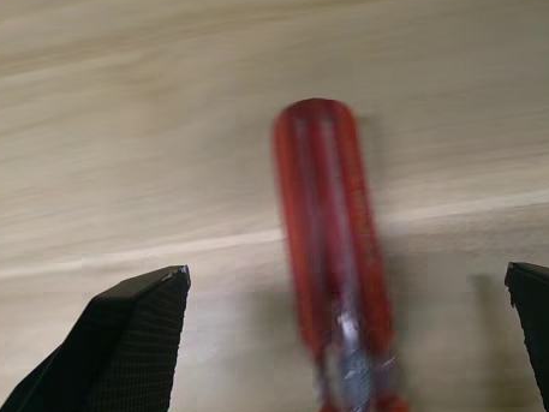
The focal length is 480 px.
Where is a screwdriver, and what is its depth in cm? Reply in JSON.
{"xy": [332, 296], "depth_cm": 12.2}
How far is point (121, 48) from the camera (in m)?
0.169
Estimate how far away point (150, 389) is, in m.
0.079
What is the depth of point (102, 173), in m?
0.161
